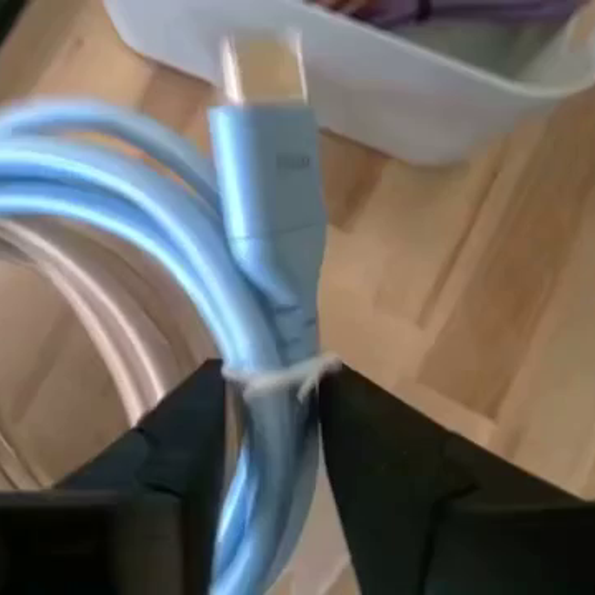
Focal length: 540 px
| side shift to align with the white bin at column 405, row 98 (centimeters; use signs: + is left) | -5.4 |
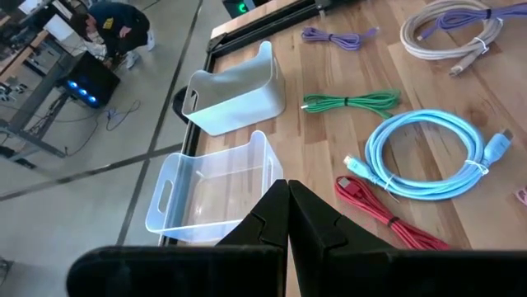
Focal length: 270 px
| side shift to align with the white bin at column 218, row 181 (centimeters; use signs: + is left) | 9.7 |
